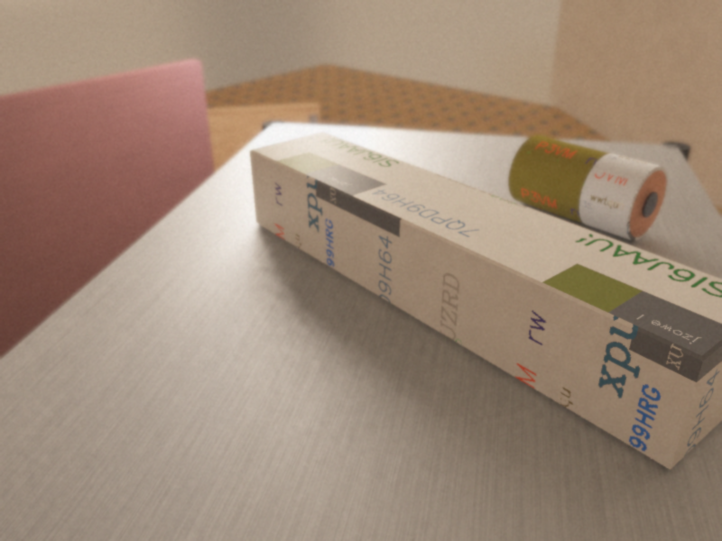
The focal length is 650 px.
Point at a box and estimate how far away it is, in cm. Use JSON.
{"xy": [511, 286], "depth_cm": 19.2}
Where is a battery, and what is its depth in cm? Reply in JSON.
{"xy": [588, 186], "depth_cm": 28.0}
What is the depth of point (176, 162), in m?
0.94
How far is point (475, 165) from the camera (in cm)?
37.1
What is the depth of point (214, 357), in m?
0.21
